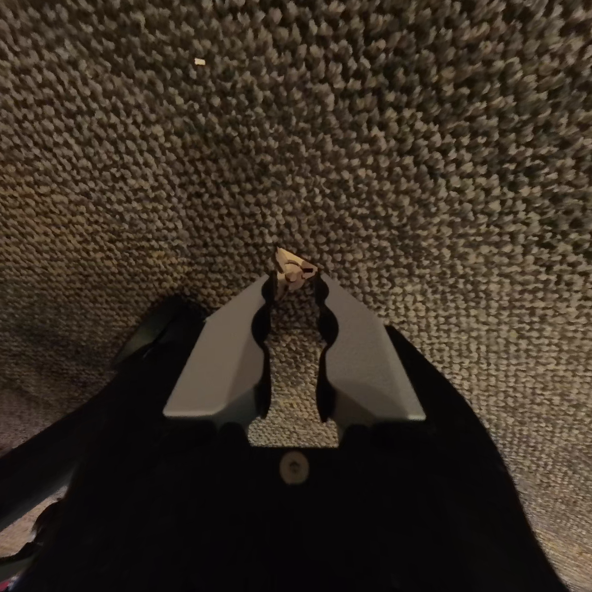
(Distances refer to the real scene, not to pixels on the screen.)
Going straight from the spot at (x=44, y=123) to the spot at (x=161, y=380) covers 6 inches.
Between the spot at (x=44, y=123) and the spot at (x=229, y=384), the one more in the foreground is the spot at (x=229, y=384).
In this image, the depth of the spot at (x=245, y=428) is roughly 3 inches.
